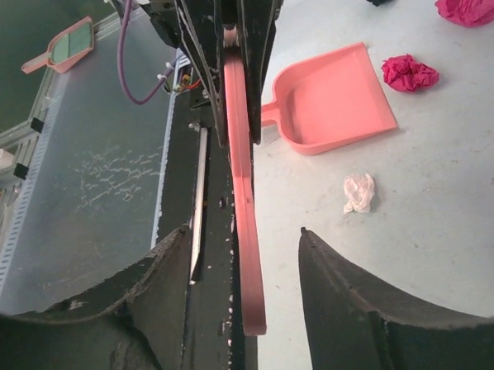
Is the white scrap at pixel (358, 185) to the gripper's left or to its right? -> Right
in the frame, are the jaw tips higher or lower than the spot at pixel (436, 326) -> Higher
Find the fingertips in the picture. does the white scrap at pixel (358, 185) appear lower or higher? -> Higher
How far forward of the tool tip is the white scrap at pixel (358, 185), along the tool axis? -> 6.4 in
